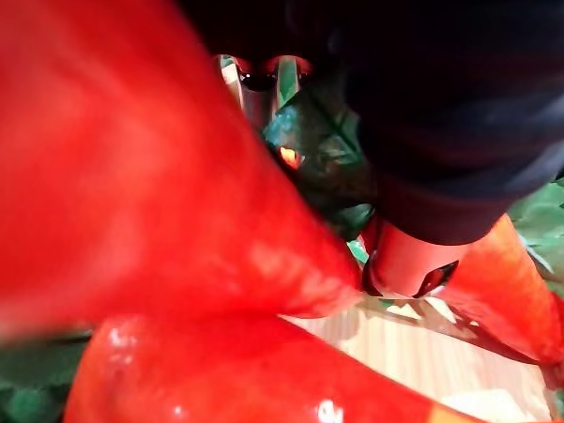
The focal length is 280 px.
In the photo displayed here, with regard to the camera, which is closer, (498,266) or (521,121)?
(521,121)

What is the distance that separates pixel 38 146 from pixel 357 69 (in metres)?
0.057

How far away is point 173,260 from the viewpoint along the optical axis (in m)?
0.068

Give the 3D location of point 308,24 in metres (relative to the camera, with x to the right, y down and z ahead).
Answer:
(0.005, -0.038, 0.059)

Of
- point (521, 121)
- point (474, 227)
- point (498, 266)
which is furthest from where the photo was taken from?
point (498, 266)

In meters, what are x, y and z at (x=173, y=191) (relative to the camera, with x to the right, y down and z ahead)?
(-0.023, -0.004, 0.062)

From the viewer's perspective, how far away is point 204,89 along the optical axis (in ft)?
0.211

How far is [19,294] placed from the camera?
5.3 cm

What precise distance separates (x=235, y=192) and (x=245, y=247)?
0.052ft

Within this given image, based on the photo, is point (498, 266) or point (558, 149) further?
point (498, 266)

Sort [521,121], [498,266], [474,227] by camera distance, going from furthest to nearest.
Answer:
[498,266] > [474,227] > [521,121]

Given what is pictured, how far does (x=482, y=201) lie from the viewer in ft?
0.206

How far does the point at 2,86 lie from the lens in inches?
1.61

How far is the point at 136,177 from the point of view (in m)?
0.057

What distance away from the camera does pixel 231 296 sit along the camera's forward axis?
8.6 centimetres

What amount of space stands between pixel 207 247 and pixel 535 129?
2.88 inches

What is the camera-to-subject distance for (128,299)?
6.8cm

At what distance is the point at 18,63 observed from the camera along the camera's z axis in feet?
0.137

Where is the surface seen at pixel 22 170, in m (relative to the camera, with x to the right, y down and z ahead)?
(-0.040, -0.006, 0.046)

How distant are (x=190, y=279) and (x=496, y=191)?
7.6cm

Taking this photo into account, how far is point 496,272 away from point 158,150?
0.492 feet

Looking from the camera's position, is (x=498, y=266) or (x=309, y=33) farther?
(x=498, y=266)

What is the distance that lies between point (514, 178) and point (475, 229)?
18 mm
